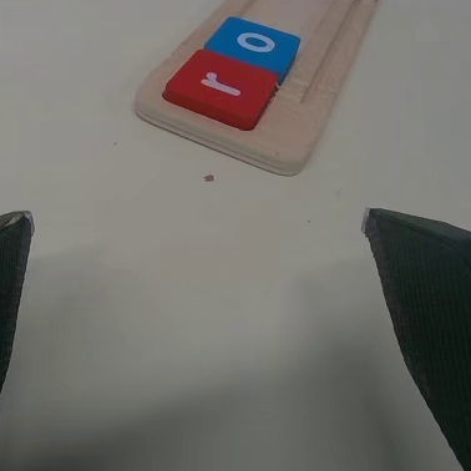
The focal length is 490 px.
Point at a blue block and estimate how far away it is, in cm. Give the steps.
Position in the image: (256, 44)
Edge pixels: (220, 27), (292, 62)
Apparent span = sqrt((292 - 220)**2 + (62 - 27)**2) = 80 px
True span ~ 3.1 cm
Depth = focal length * true span / apparent span = 490 * 3.1 / 80 = 19.0 cm
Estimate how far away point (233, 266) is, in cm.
13.0
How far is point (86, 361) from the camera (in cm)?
10.7
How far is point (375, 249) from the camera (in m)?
0.10
